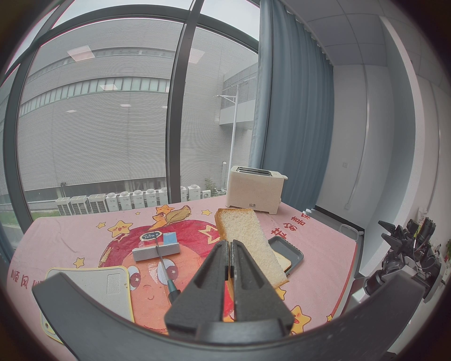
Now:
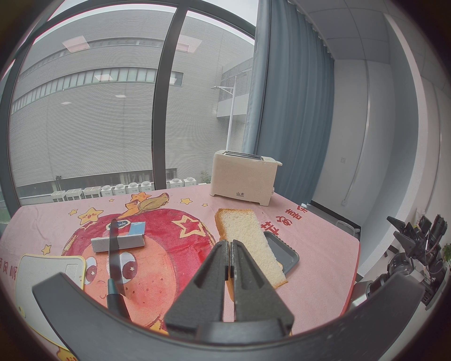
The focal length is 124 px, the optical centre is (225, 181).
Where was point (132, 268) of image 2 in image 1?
[173, 271]
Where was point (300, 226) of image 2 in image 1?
[304, 231]
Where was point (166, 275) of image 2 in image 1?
hidden
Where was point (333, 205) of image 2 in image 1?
[337, 209]
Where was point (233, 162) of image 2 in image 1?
[246, 178]
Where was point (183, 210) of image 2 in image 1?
[205, 221]
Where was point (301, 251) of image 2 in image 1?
[305, 252]
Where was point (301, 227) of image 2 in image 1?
[305, 232]
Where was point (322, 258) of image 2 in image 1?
[322, 256]
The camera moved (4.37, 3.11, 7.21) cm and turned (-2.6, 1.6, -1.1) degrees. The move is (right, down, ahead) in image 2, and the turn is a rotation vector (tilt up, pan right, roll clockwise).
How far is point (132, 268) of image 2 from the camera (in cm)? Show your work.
Match in image 1: (173, 271)
Lens distortion: too large to triangulate
Depth by eye ≈ 16.8 cm
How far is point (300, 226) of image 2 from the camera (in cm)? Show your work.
Match in image 1: (304, 231)
Lens distortion: too large to triangulate
Depth by eye ≈ 34.7 cm
